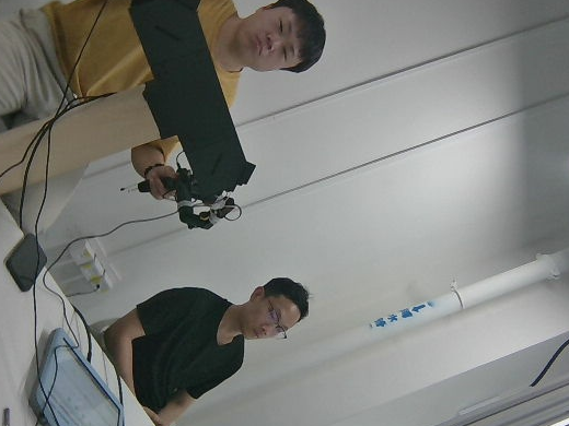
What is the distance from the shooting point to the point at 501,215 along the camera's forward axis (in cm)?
295.9

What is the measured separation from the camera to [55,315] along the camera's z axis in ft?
3.74

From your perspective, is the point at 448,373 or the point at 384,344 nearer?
the point at 448,373

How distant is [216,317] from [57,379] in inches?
33.58

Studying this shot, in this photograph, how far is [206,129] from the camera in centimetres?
85.1

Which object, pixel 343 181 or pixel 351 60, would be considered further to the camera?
pixel 343 181

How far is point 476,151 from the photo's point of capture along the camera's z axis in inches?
109.65

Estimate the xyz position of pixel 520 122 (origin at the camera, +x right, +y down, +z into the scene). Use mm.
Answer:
(1302, -499, 2781)

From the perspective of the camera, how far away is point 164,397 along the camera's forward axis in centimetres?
173.4

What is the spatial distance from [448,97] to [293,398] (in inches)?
72.26

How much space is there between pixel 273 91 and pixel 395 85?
62.7cm

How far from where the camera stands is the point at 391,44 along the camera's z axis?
2492 mm

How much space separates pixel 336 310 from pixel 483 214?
1021mm

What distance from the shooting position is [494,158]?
9.267 ft

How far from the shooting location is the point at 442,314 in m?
2.79

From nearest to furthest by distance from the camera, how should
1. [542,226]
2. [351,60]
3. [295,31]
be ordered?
[295,31] < [351,60] < [542,226]

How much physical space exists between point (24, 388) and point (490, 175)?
101.98 inches

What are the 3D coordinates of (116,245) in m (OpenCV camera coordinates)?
(-0.831, 0.161, 2.549)

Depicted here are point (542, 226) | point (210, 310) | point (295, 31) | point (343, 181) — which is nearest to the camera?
point (295, 31)

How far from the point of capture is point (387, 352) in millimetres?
2816

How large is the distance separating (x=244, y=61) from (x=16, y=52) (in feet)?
1.81

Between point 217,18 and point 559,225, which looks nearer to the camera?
point 217,18

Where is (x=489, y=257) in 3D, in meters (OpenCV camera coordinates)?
(1.241, 0.268, 3.037)
